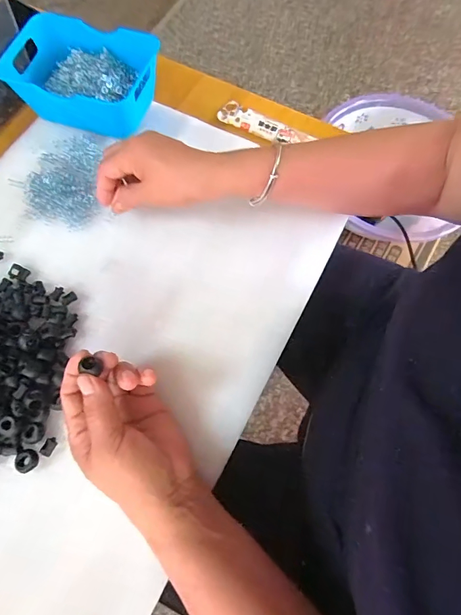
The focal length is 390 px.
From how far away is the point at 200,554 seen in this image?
0.281m

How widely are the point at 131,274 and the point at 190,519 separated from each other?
22.1 cm

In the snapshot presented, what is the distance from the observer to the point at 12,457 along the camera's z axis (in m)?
0.335

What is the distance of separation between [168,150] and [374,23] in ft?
4.269

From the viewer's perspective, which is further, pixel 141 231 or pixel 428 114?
pixel 428 114

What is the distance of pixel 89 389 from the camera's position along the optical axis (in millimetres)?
289

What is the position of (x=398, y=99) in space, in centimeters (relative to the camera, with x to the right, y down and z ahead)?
(31.5, -39.4, 71.8)

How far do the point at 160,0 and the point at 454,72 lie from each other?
109.6 cm

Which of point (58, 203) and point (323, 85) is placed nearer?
point (58, 203)

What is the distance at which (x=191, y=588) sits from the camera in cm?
27.6

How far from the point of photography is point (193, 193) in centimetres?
34.8

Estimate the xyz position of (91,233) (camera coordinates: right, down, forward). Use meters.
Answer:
(-0.145, -0.078, 0.396)

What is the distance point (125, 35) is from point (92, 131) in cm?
10.8

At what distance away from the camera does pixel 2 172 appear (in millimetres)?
420

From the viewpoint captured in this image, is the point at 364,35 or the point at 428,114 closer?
the point at 428,114

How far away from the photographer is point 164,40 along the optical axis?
3.747 feet

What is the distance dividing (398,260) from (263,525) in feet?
1.783

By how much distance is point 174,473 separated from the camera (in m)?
0.302

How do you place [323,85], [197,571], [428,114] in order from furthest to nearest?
[323,85], [428,114], [197,571]

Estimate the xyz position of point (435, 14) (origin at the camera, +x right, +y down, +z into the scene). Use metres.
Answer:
(0.681, -0.978, 1.249)

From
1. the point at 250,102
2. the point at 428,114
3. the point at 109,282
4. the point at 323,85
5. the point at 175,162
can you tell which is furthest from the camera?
the point at 323,85

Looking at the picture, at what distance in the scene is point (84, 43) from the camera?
0.419 metres

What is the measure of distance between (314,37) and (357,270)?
111.9cm
